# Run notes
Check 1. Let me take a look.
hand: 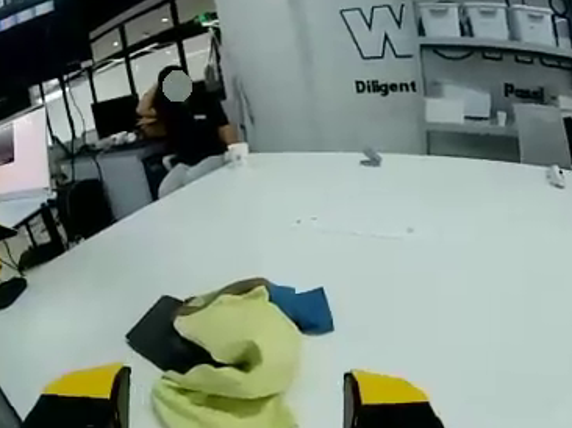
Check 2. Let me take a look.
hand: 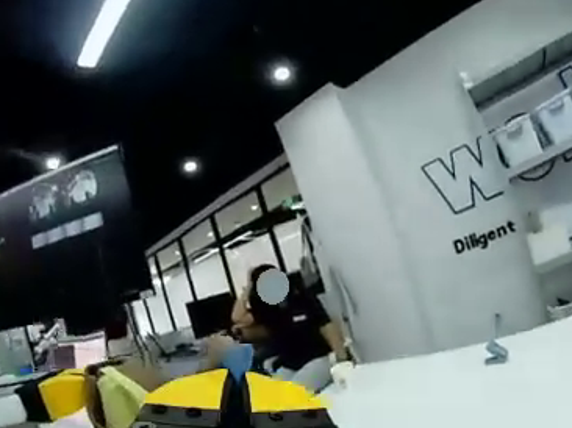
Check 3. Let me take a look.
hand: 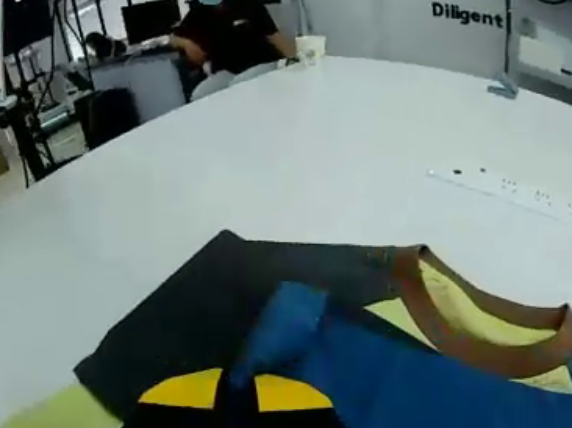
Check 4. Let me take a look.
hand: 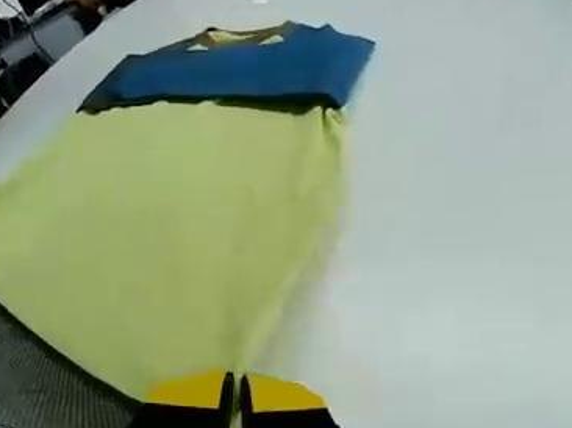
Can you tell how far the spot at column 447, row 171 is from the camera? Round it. 22 cm
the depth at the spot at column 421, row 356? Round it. 15 cm
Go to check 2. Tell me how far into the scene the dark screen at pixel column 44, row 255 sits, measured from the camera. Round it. 62 cm
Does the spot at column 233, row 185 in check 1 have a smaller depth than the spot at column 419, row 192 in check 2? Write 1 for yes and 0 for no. 1
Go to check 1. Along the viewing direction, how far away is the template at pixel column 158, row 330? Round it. 40 cm
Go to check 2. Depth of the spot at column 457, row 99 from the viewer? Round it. 232 cm
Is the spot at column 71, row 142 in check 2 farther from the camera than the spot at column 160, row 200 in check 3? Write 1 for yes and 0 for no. 1
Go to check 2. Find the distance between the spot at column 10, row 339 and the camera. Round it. 389 cm
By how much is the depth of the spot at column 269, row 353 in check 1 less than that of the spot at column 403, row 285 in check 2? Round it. 218 cm
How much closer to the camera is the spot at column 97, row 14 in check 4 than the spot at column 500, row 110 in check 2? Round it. 47 cm
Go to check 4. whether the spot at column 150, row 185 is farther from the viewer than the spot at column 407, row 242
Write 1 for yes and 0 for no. 1
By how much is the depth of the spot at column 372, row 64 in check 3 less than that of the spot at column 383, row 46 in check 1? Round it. 165 cm
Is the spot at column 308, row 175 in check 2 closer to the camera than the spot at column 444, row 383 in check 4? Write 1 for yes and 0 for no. 0
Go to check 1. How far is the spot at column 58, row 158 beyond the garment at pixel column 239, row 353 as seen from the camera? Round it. 262 cm
